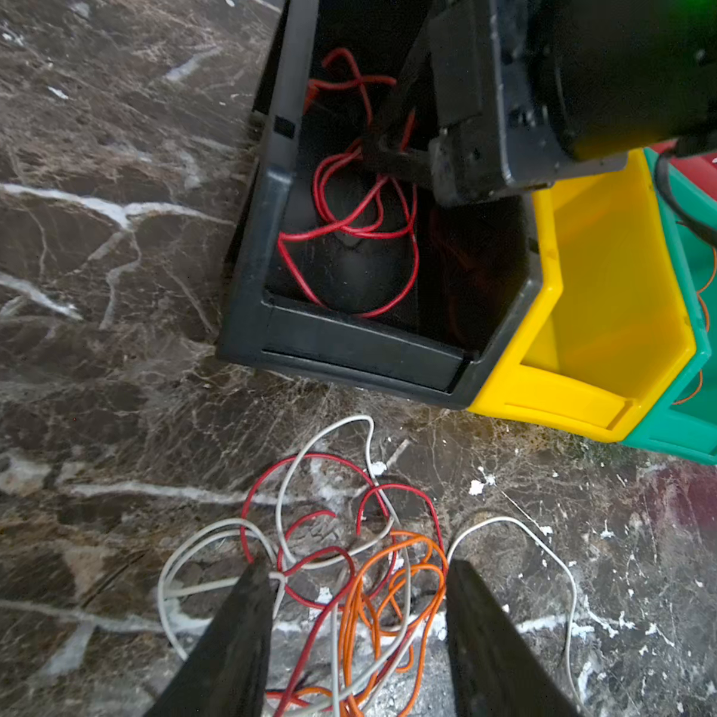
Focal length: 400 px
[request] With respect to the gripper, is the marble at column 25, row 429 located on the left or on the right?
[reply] left
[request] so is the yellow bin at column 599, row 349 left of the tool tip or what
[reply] no
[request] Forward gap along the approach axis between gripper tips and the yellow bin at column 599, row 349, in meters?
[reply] 0.173 meters
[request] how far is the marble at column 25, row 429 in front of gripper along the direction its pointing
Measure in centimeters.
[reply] 5.0 centimeters
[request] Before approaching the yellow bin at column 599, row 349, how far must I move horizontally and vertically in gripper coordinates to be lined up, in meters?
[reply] 0.157 meters right, then 0.026 meters down
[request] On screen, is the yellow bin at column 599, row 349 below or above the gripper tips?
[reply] above
